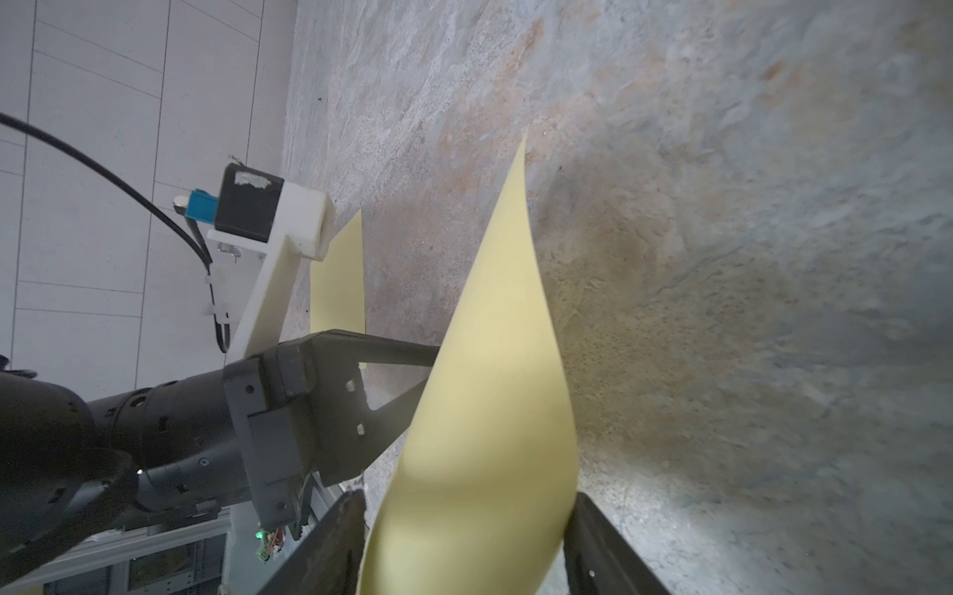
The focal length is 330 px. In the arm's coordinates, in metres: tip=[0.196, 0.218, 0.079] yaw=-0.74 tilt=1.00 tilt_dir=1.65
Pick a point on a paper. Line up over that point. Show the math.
Paper: pixel (491, 490)
Spot straight below the gripper: (463, 506)
Error right in the image ≈ 0.015 m
Error up in the image ≈ 0.009 m
Image right, in the arm's axes = (cos(yaw), sin(yaw)) = (cos(-0.74), sin(-0.74)) = (0.738, -0.674)
Image up, in the arm's axes = (-sin(yaw), cos(yaw)) = (0.674, 0.738)
Move = error right × image right + error up × image up = 0.015 × (0.738, -0.674) + 0.009 × (0.674, 0.738) = (0.017, -0.003) m
Goal = tip + move = (0.196, 0.218) + (0.017, -0.003) = (0.213, 0.215) m
Length of the move = √(0.017² + (-0.003)²) = 0.017 m
Lined up before moving (within 0.02 m)? 0.017 < 0.02, so yes
